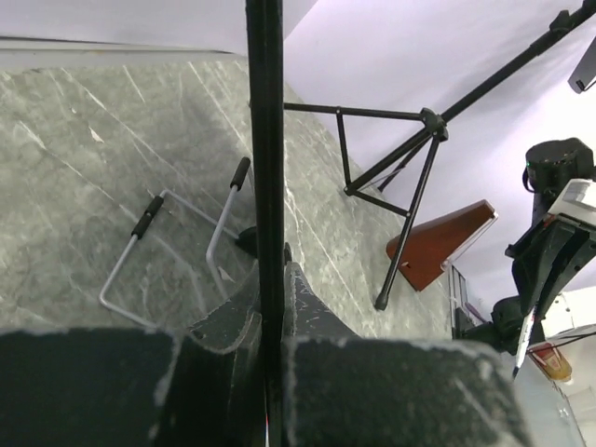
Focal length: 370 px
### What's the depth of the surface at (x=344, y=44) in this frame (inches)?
33.4in, roughly.

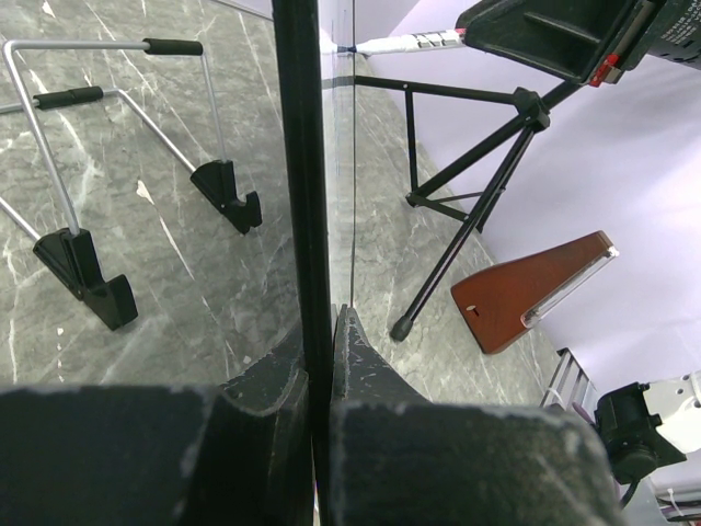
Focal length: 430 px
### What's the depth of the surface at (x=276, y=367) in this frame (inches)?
3.5in, roughly.

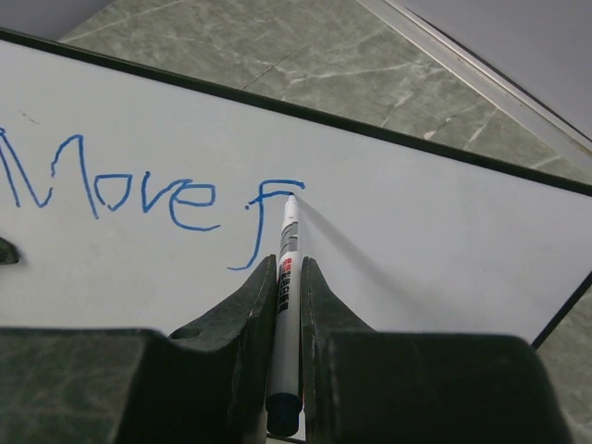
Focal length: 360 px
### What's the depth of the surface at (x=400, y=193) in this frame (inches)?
8.1in, roughly.

